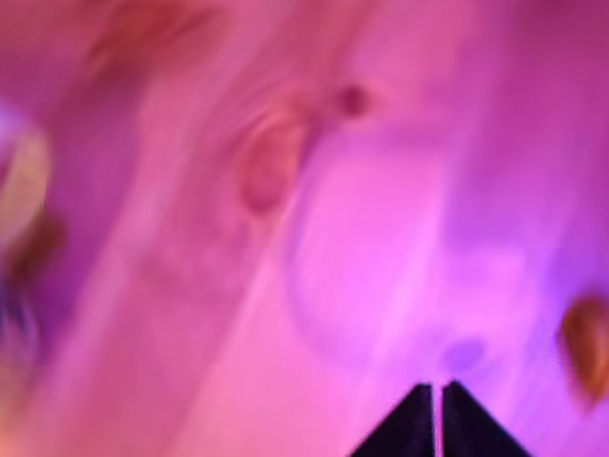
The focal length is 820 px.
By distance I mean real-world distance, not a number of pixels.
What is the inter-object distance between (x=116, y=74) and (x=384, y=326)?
136 mm

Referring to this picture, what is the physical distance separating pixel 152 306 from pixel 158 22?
4.35 inches

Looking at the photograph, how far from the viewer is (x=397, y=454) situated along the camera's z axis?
0.331 ft

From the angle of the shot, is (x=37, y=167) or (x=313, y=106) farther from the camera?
(x=313, y=106)

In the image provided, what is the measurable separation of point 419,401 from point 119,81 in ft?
0.73

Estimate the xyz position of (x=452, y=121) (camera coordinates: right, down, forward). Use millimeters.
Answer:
(54, -39, 295)

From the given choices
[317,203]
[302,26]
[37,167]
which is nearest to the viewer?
[37,167]

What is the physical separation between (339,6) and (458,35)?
47mm

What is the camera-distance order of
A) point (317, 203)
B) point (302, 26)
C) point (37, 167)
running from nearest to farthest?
point (37, 167), point (317, 203), point (302, 26)

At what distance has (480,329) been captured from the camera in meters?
0.27

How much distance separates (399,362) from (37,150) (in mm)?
129

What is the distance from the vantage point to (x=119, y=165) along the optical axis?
0.30 meters

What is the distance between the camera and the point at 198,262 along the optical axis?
0.928 ft

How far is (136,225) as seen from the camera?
28.9 centimetres

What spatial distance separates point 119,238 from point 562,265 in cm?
15.0

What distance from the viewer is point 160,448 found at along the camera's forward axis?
0.859ft

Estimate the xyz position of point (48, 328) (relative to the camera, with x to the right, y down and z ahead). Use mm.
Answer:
(-82, 32, 279)

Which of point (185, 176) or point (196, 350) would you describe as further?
point (185, 176)

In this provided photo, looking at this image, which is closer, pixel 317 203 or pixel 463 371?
pixel 463 371

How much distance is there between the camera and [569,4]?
0.31m

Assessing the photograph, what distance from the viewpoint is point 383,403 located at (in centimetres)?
26.1

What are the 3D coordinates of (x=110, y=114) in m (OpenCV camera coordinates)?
(-0.069, -0.041, 0.306)

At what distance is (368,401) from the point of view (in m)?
0.26
